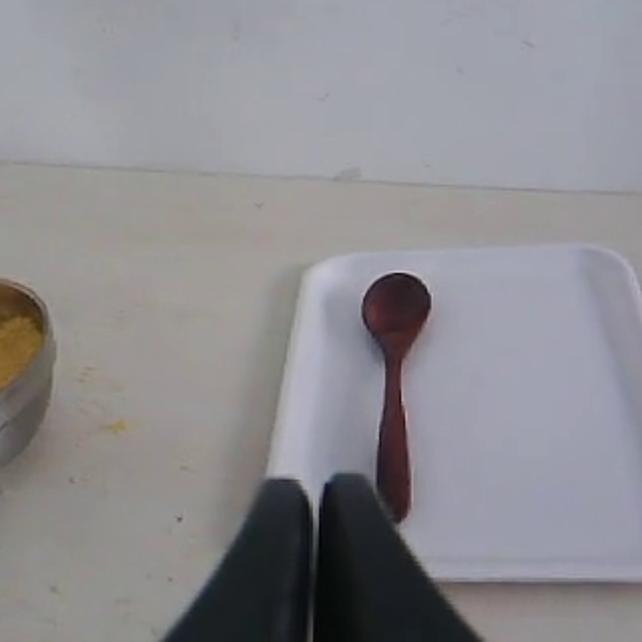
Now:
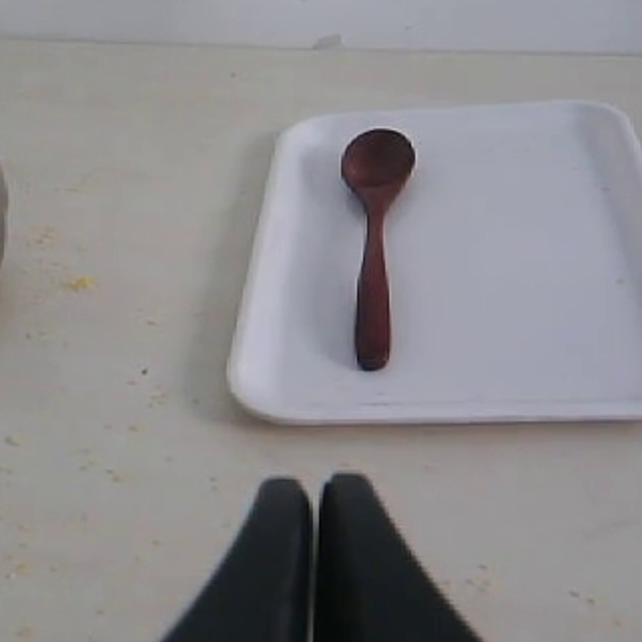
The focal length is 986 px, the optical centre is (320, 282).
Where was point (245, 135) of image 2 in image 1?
[271, 271]
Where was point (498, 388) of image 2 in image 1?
[510, 545]
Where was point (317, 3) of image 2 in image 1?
[339, 141]
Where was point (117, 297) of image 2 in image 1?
[153, 441]
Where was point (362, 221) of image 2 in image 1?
[381, 367]
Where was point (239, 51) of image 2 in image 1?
[265, 182]
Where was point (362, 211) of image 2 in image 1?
[381, 356]
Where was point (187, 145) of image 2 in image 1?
[217, 281]
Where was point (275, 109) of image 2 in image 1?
[300, 244]
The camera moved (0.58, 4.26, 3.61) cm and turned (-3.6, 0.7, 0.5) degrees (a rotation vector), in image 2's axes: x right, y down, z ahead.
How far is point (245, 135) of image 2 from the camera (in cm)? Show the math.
Match in image 1: (271, 271)
Lens distortion: small
Without the rotation = (271, 271) rotated by (3.6, -0.7, -0.5) degrees = (258, 209)
Disparity in y = 209 − 135 = 74 px
Pixels from centre = 209 − 282 = -73 px
Depth = (focal length × move down − pixels from centre × move ahead) / disparity = (986 × 4.26 − (-73) × 3.61) / 74 = (4200.36 − (-263.53)) / 74 = 4463.89 / 74 = 60.3 cm
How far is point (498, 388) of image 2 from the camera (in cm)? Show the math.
Match in image 1: (510, 545)
Lens distortion: small
Without the rotation = (510, 545) rotated by (3.6, -0.7, -0.5) degrees = (497, 478)
Disparity in y = 478 − 388 = 90 px
Pixels from centre = 478 − 282 = 196 px
Depth = (focal length × move down − pixels from centre × move ahead) / disparity = (986 × 4.26 − 196 × 3.61) / 90 = (4200.36 − 707.56) / 90 = 3492.8 / 90 = 38.8 cm
